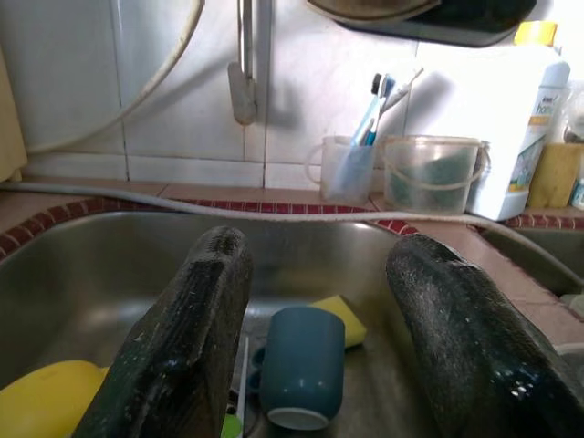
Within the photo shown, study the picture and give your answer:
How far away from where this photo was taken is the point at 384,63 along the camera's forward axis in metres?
0.469

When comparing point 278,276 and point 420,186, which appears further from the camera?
point 278,276

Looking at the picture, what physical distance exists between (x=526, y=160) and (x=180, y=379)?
481 millimetres

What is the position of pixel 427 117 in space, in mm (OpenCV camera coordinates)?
(180, -136, 497)

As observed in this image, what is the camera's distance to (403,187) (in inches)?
16.55

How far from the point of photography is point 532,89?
393 mm

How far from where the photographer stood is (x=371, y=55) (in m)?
0.464

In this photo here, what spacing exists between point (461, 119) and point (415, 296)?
465mm

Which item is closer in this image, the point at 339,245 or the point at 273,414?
the point at 273,414

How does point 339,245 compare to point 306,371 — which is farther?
point 339,245

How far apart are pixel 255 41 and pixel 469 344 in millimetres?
460

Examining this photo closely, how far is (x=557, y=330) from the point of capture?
0.259 meters

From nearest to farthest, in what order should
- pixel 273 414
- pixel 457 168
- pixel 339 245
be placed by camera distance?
1. pixel 273 414
2. pixel 457 168
3. pixel 339 245

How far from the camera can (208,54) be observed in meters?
0.450

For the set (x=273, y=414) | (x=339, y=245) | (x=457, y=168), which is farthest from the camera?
(x=339, y=245)

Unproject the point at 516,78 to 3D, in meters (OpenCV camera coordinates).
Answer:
(0.244, -0.153, 0.401)

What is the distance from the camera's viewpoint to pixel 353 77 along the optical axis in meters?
0.472

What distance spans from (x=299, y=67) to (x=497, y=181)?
0.279 metres

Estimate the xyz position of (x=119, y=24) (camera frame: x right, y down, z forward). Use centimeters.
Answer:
(-20.9, -22.9, 43.4)

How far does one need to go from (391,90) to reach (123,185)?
0.353 metres

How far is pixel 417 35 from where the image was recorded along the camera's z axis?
0.448m

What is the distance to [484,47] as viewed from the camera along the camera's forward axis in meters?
0.466

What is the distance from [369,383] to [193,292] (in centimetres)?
37.9
